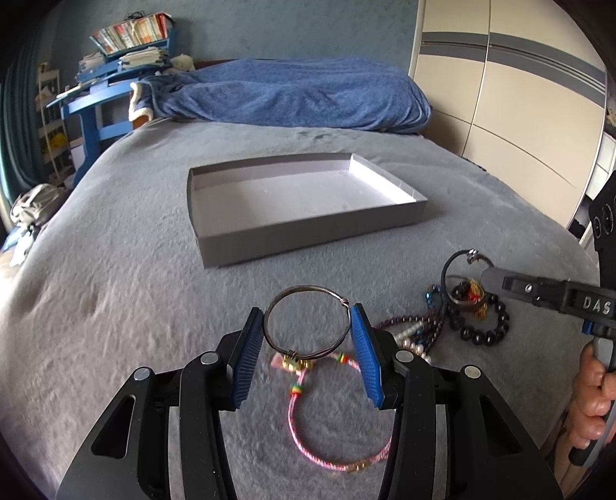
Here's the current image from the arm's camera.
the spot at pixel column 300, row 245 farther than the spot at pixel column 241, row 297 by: 2 in
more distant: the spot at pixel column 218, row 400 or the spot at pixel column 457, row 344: the spot at pixel column 457, row 344
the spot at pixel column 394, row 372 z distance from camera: 3 in
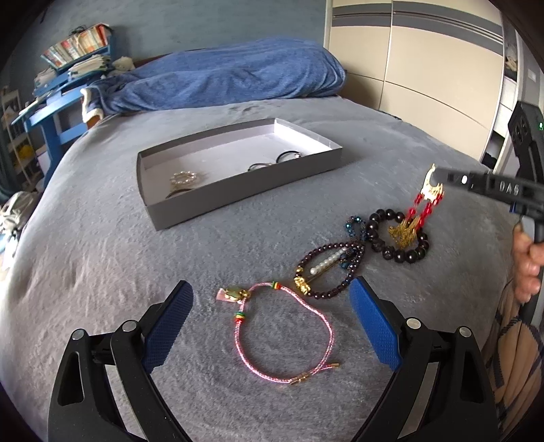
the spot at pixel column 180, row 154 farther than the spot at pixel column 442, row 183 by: 7 in
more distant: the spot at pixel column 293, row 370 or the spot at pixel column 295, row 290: the spot at pixel column 295, row 290
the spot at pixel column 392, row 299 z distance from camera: 6 in
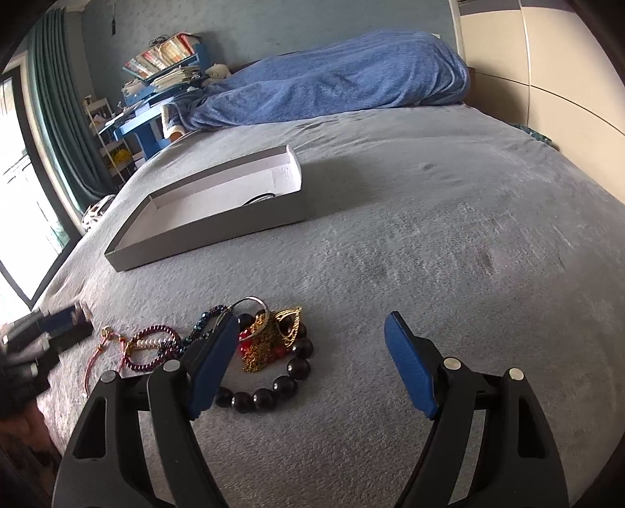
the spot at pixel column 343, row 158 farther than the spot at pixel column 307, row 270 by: 7 in
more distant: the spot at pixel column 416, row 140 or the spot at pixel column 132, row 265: the spot at pixel column 416, row 140
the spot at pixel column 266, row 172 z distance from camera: 15 in
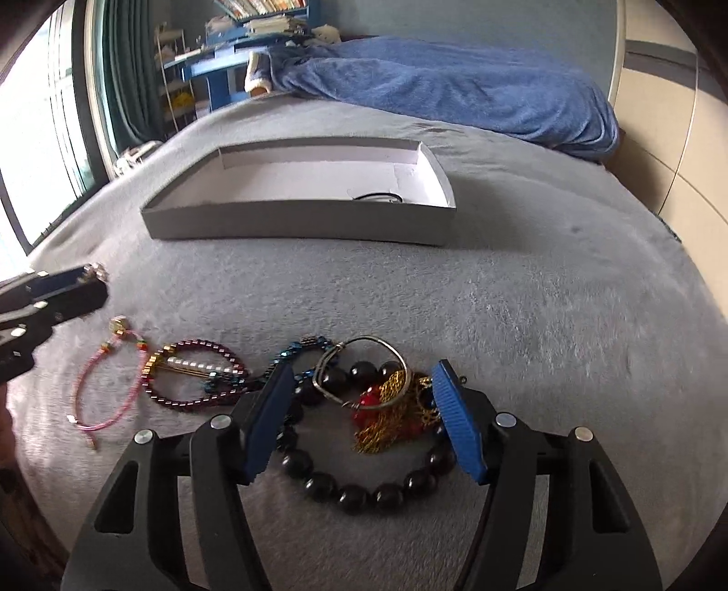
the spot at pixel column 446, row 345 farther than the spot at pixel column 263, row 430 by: 3 in
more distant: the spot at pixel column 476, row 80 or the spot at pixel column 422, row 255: the spot at pixel column 476, row 80
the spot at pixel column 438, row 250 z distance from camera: 9 in
